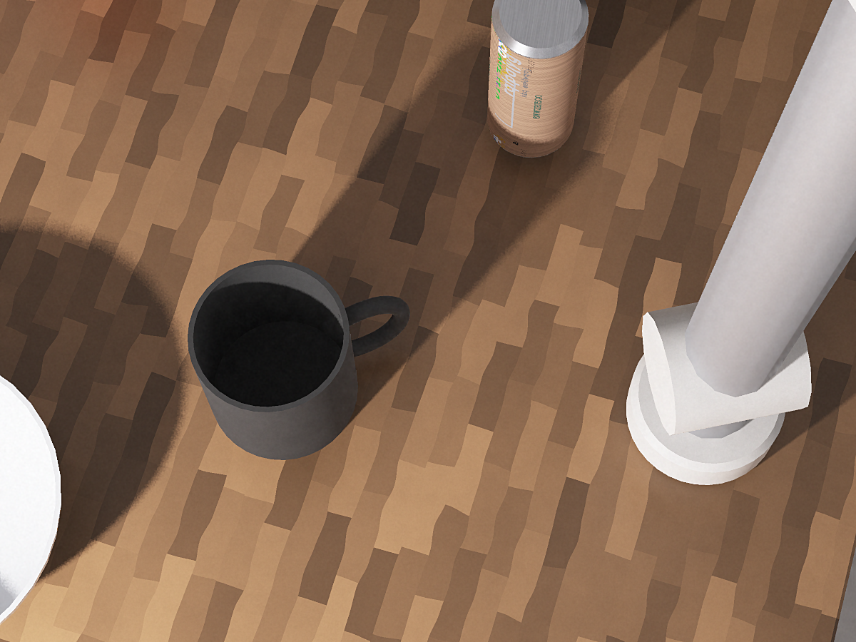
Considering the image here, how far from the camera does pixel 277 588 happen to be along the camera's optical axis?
1000 millimetres

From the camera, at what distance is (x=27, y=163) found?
1.092 metres

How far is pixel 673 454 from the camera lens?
0.989 m

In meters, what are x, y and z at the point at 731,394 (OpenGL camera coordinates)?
(0.155, -0.038, -0.912)

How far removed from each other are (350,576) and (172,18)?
0.376 metres

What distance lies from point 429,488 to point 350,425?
6.0cm

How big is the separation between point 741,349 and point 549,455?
0.209 m

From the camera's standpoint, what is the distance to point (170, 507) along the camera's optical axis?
3.336 feet

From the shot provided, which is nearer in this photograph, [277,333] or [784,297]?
[784,297]

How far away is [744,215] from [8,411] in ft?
1.515

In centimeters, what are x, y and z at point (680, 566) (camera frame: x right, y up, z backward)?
(14.2, -13.8, -100.2)

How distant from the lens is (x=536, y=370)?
1042mm

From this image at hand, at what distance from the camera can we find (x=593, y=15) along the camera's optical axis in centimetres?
112.2

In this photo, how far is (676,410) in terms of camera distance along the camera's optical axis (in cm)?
91.4

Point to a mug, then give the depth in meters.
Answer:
(282, 355), 1.043 meters

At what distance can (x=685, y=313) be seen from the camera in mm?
926

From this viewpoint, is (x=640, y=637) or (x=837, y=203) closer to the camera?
(x=837, y=203)

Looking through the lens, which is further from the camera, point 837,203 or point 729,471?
point 729,471
